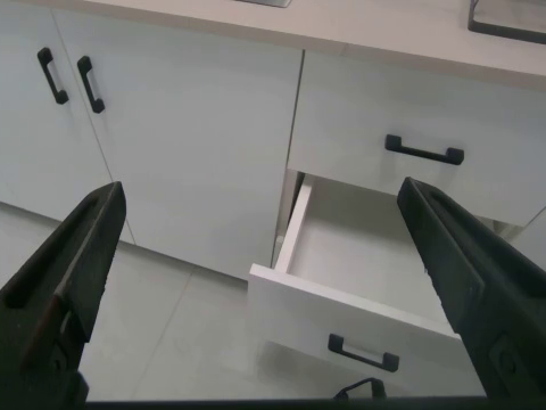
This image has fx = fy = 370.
how far apart the white drawer at 363,268 and pixel 39,271
Measure in millimetres.
704

How far into the scene is the white drawer at 363,268, counting from the camera? Measure in millimetres.
741

Looking at this photo, would you say pixel 39,305 is nearer to the camera than pixel 488,64?
Yep

